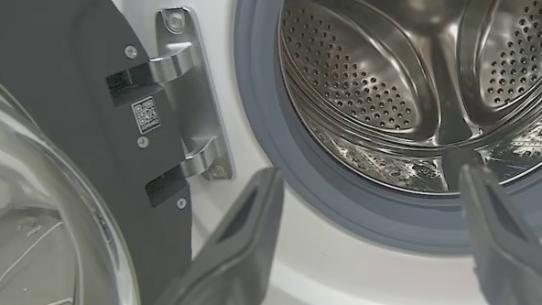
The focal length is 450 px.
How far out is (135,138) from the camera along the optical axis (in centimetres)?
32.2

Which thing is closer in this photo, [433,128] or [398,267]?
[398,267]

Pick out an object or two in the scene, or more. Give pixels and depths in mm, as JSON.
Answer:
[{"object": "drum", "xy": [439, 37], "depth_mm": 686}]

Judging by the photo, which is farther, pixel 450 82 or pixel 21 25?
pixel 450 82

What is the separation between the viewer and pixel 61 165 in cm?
20.9

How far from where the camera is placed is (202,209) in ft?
1.401

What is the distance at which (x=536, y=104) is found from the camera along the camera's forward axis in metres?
0.683

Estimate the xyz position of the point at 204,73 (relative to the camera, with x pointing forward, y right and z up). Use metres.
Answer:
(0.368, -0.049, 0.060)

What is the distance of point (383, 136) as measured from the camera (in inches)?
30.78

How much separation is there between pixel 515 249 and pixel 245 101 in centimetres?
31.4

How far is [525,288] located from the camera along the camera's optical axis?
0.065 metres

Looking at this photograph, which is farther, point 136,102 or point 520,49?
point 520,49

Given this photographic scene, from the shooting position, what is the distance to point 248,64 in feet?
1.187

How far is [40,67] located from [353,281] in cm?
31.6

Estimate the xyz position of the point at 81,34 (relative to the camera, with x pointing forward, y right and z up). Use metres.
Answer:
(0.285, -0.104, 0.066)

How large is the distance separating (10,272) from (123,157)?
0.087 metres

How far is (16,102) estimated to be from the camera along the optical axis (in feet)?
0.861

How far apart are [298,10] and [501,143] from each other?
401 mm
